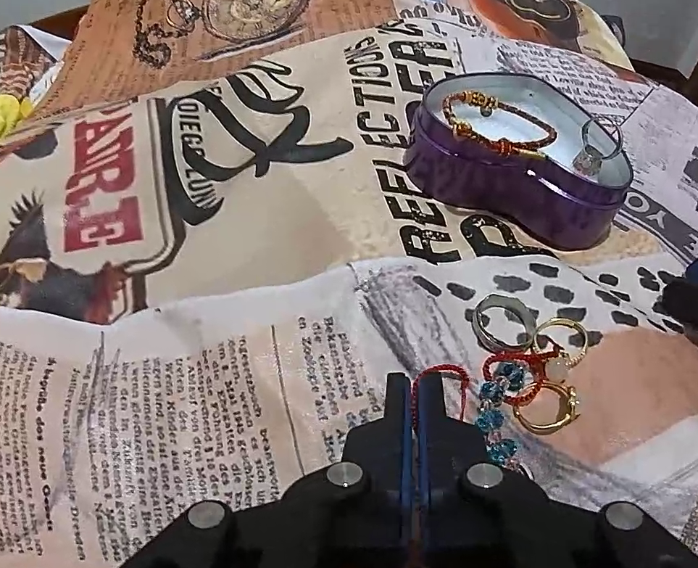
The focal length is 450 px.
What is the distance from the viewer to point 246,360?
5.32 inches

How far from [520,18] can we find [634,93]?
35.4 centimetres

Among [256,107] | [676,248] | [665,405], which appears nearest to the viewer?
[665,405]

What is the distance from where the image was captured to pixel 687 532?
0.082 meters

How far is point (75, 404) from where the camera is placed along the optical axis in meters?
0.125

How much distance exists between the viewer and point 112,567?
9.9 centimetres

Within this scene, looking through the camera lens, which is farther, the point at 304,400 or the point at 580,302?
the point at 580,302

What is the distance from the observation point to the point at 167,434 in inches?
4.92

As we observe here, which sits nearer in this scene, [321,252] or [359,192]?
[321,252]

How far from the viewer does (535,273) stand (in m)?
0.156

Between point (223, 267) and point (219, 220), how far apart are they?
0.029m

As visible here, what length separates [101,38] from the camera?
0.430 meters

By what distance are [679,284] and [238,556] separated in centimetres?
18.3

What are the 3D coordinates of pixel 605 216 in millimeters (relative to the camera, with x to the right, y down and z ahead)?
(108, -29, 165)

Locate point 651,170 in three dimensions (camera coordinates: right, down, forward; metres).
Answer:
(0.178, -0.068, 0.215)

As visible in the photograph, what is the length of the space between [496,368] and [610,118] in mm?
226

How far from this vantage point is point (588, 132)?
0.186 meters

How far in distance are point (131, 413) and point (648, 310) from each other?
7.81 inches

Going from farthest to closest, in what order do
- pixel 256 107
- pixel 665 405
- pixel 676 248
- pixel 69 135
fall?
1. pixel 256 107
2. pixel 69 135
3. pixel 676 248
4. pixel 665 405

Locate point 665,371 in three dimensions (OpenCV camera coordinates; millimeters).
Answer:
(107, 31, 123)

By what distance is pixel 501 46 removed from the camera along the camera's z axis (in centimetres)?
28.6

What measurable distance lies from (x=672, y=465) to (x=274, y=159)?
0.197m
